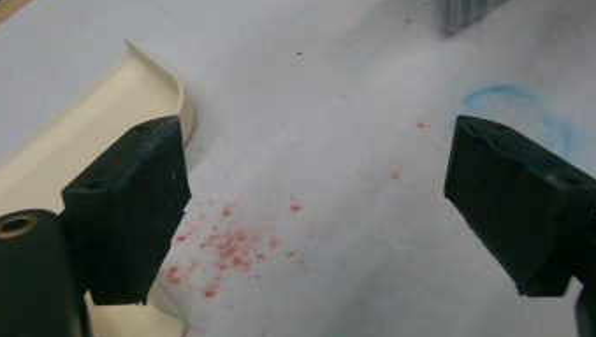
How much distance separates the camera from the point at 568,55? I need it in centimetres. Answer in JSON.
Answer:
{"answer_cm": 17.7}
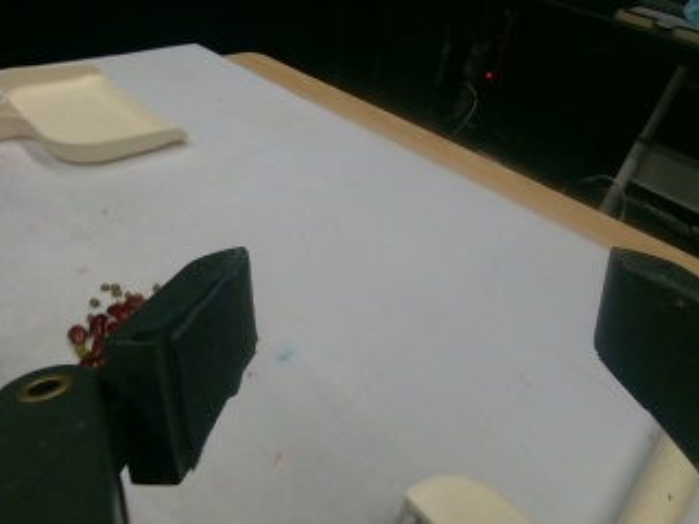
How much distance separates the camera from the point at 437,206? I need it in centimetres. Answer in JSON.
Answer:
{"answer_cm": 41.0}
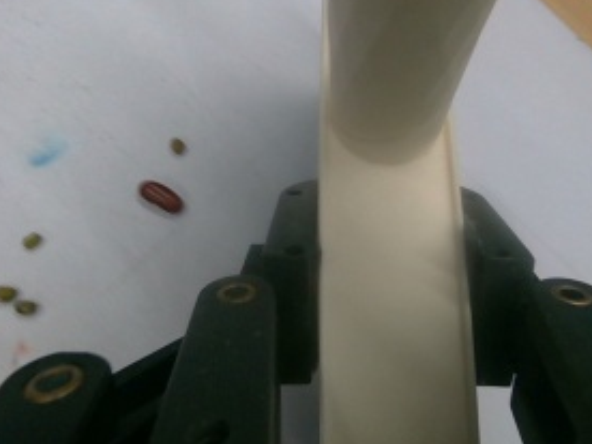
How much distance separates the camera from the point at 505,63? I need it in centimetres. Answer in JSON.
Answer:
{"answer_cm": 24.3}
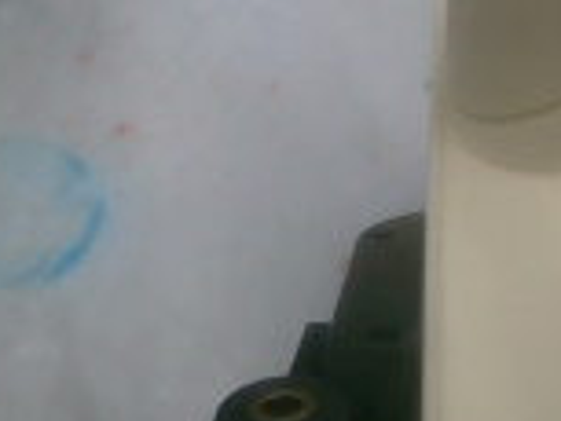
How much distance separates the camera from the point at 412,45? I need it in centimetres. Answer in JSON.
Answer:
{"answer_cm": 23.9}
